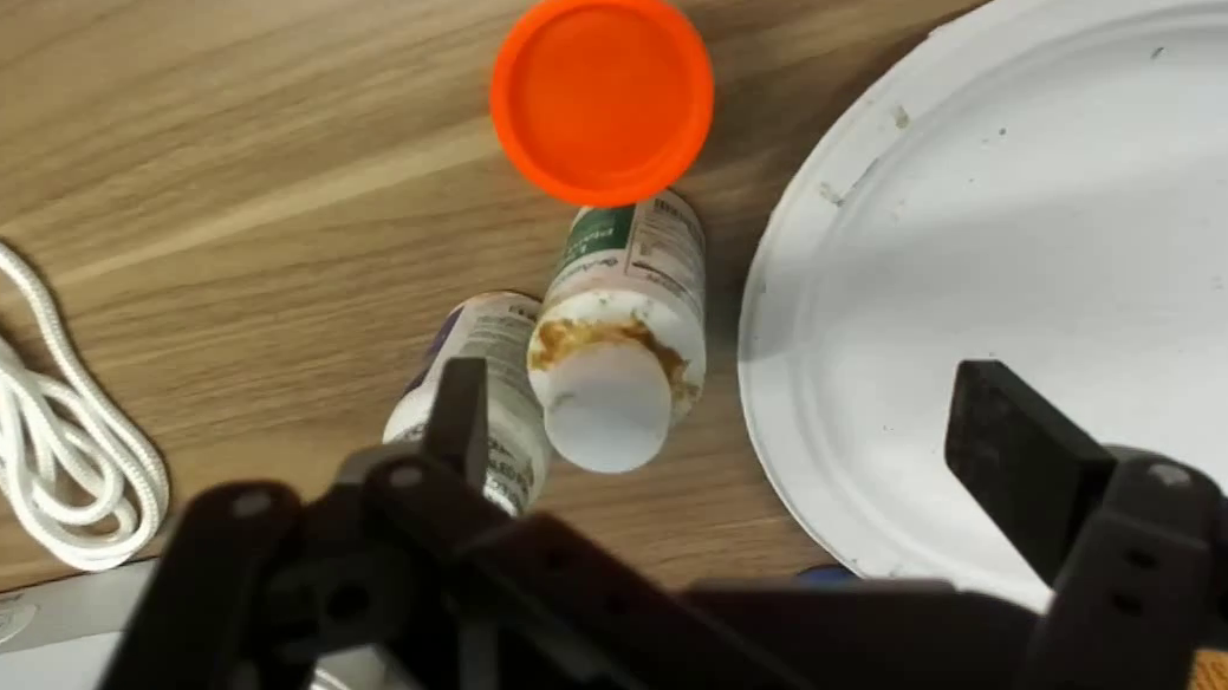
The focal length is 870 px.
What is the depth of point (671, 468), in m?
0.30
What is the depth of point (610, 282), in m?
0.20
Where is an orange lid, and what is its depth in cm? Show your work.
Position in the image: (604, 67)
Opposite edges: (491, 94), (713, 94)
Span in the image = 713 − 491 = 222 px
Actual span ≈ 5.0 cm
Depth = focal length × actual span ÷ span in the image = 870 × 5.0 ÷ 222 = 19.6 cm
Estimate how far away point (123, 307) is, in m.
0.31
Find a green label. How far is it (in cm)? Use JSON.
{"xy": [598, 233], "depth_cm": 22.3}
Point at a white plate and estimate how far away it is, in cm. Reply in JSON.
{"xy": [1040, 215], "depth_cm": 24.3}
